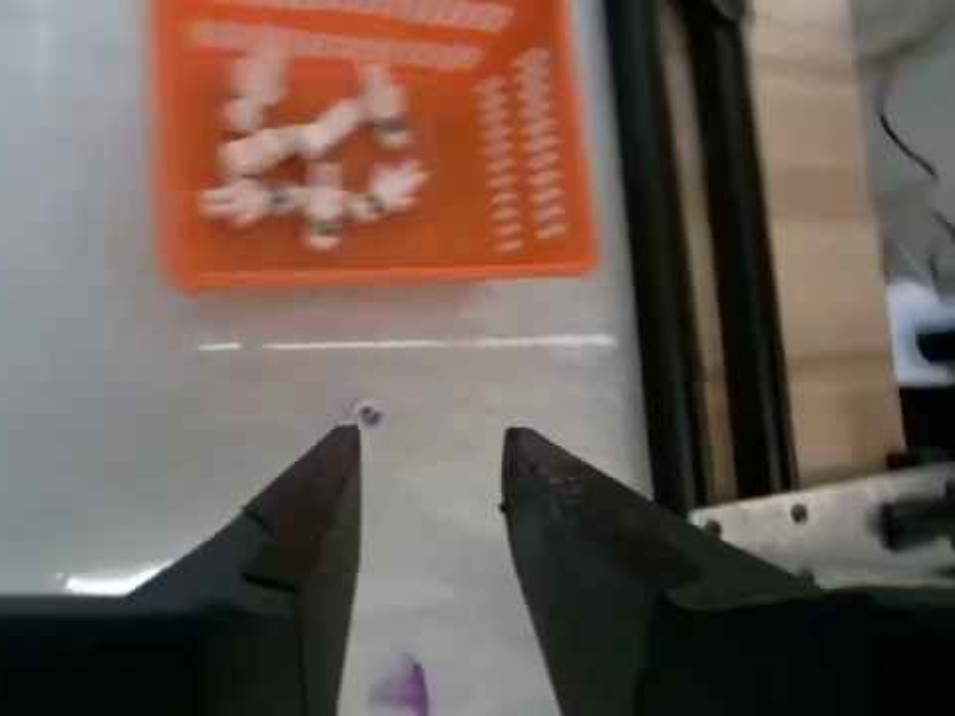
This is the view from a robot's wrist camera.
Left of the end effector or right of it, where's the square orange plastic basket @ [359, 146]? left
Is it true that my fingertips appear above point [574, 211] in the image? no
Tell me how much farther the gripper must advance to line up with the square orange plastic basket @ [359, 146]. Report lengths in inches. 7.2 inches
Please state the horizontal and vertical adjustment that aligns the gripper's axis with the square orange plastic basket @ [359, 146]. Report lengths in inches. left 0.8 inches; up 1.7 inches
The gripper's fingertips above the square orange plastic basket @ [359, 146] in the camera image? no
